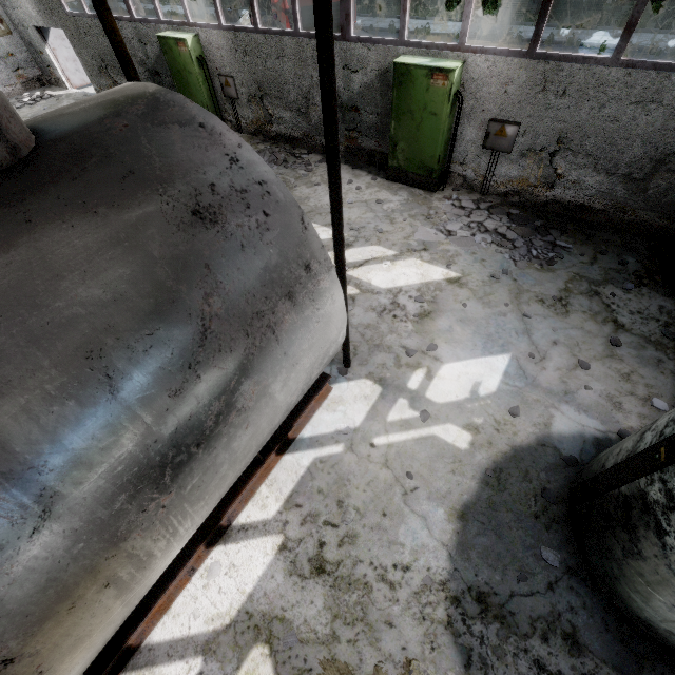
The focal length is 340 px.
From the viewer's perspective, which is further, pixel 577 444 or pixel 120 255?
pixel 577 444

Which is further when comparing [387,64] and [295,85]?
[295,85]

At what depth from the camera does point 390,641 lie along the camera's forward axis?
3391 millimetres

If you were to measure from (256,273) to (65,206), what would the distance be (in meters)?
1.17

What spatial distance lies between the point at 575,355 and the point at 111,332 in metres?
6.04

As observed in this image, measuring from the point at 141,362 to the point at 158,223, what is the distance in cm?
90

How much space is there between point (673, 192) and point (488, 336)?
463cm

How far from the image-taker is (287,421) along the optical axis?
4496 mm

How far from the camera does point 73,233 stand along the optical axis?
6.42ft

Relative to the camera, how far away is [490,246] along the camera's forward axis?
6988 mm

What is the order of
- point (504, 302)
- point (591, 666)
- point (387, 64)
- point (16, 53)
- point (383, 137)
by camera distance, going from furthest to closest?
point (16, 53)
point (383, 137)
point (387, 64)
point (504, 302)
point (591, 666)

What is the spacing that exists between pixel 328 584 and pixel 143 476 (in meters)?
2.69

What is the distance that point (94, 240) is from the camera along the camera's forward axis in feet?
6.50

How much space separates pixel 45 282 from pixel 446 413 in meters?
4.56

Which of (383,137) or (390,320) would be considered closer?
(390,320)

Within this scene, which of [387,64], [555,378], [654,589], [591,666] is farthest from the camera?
[387,64]

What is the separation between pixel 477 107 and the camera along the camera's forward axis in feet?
23.2

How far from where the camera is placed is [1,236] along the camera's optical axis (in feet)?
5.98

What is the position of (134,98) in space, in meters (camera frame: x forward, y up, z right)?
(2.60, 1.84, -1.57)

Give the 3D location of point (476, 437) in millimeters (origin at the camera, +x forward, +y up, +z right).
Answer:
(4598, -1358, 1889)

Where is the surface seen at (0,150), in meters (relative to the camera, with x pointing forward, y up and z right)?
(1.98, 1.10, -1.98)

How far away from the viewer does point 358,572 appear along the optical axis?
148 inches

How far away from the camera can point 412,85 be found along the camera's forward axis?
278 inches
